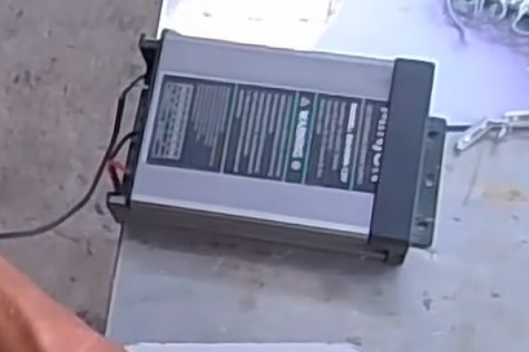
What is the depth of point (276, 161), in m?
0.48
